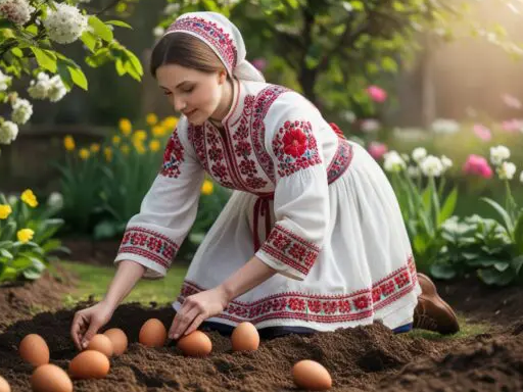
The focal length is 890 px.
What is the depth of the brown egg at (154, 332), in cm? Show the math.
Opposite edges: (152, 318), (152, 347)
Real size ≈ 10.3 cm
Size in pixels = 347 − 318 = 29 px
Depth = focal length × real size / size in pixels = 890 × 10.3 / 29 = 316.1 cm
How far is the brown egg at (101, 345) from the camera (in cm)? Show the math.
Opposite edges: (88, 342), (113, 351)
Real size ≈ 8.5 cm
Size in pixels = √((113 − 88)² + (351 − 342)²) = 27 px
Depth = focal length × real size / size in pixels = 890 × 8.5 / 27 = 280.2 cm
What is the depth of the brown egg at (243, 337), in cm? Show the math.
Opposite edges: (245, 321), (245, 352)
Real size ≈ 10.2 cm
Size in pixels = 352 − 321 = 31 px
Depth = focal length × real size / size in pixels = 890 × 10.2 / 31 = 292.8 cm
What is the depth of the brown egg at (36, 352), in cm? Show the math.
Opposite edges: (34, 333), (34, 367)
Real size ≈ 10.8 cm
Size in pixels = 367 − 333 = 34 px
Depth = focal length × real size / size in pixels = 890 × 10.8 / 34 = 282.7 cm
